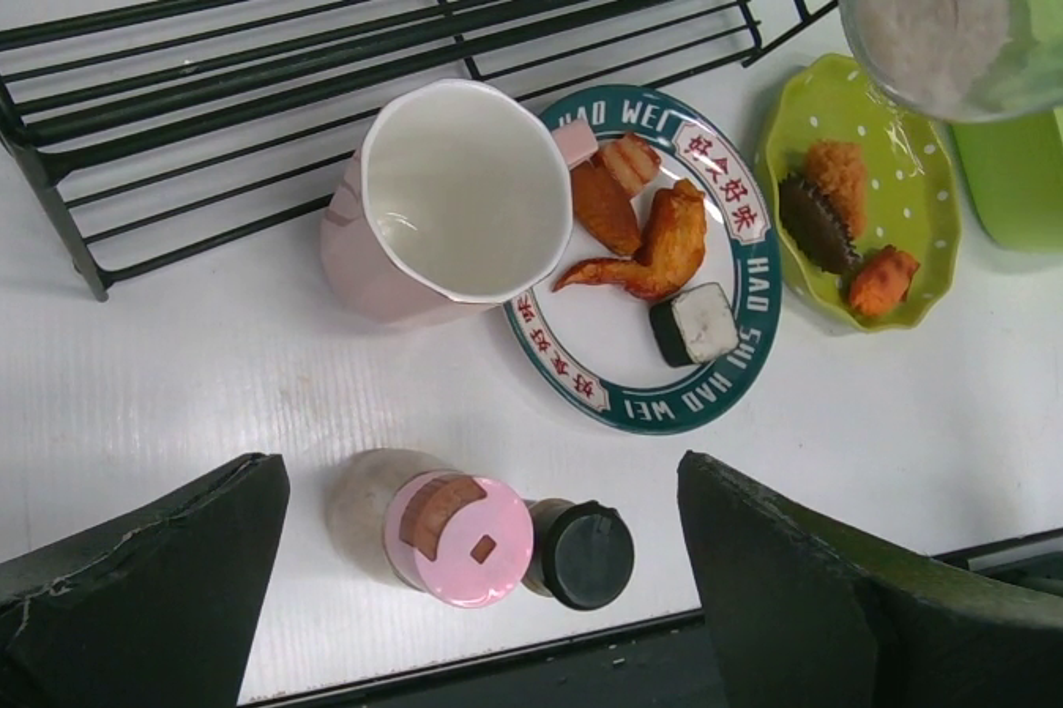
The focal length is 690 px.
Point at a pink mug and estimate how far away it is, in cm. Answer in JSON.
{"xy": [450, 212], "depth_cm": 30.7}
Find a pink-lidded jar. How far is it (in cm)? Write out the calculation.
Position in the image: (428, 524)
Edge pixels: (408, 585), (452, 467)
Size in the image = √((452 - 408)² + (585 - 467)²) = 126 px
Actual size ≈ 4.5 cm
Distance = focal length · actual size / size in the image = 690 · 4.5 / 126 = 24.6 cm
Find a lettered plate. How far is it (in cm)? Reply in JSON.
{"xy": [581, 327], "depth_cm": 38.3}
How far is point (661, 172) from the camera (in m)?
0.413
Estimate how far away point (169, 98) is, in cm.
30.5
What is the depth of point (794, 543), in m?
0.094
